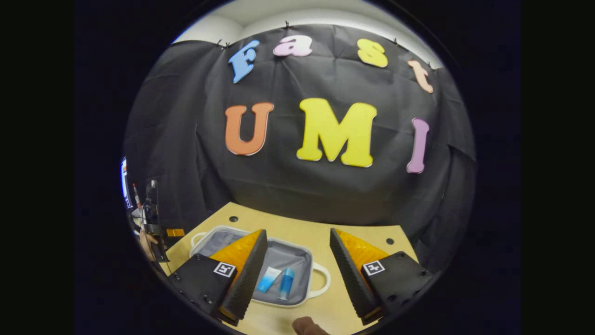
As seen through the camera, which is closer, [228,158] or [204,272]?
[204,272]

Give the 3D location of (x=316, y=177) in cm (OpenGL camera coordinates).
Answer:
(10.5, 2.5, -70.8)

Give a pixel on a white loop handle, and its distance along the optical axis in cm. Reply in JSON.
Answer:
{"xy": [323, 279], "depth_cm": 41.2}

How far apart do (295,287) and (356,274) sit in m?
0.425

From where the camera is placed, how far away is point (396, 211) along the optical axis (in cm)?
66.8

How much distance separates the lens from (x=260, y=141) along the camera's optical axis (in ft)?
2.526

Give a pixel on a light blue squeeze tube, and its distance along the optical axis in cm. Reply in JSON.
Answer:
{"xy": [268, 279], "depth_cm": 38.6}

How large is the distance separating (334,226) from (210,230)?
2.076ft

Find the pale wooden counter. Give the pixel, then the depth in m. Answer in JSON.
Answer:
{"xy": [377, 236], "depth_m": 0.640}

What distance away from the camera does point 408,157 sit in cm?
54.7

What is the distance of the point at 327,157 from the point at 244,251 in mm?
628

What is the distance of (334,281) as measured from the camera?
15.67 inches

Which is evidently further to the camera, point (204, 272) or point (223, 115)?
point (223, 115)

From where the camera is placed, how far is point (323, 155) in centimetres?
67.5

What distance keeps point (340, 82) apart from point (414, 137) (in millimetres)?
453

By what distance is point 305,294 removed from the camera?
1.000 feet

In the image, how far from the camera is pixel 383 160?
583mm

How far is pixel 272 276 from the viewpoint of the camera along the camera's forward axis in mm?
402

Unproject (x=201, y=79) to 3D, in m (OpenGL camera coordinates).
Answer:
(-0.650, 0.806, -0.677)

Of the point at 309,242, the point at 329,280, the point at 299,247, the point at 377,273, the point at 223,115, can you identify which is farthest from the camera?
the point at 223,115
